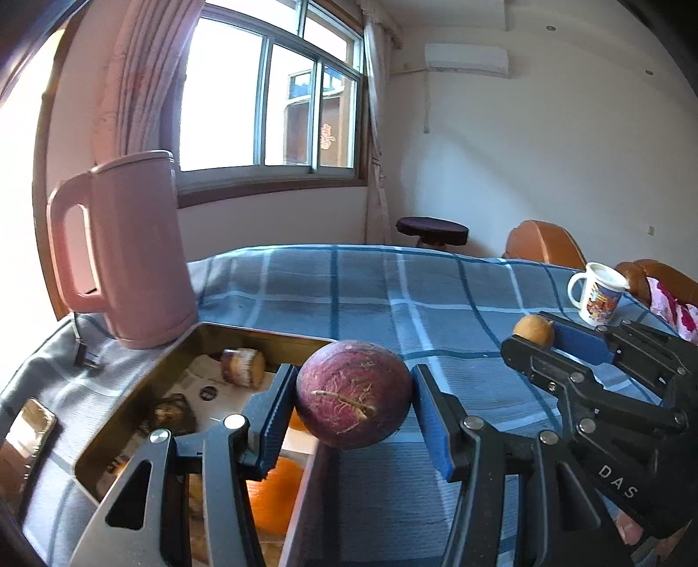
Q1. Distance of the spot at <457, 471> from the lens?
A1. 6.1 centimeters

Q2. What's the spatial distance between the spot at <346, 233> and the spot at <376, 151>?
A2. 83.2 centimeters

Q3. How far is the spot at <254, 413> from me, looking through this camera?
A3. 8.2 centimeters

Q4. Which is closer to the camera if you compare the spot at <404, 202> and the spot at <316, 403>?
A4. the spot at <316, 403>

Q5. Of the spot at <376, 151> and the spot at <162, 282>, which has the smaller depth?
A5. the spot at <162, 282>

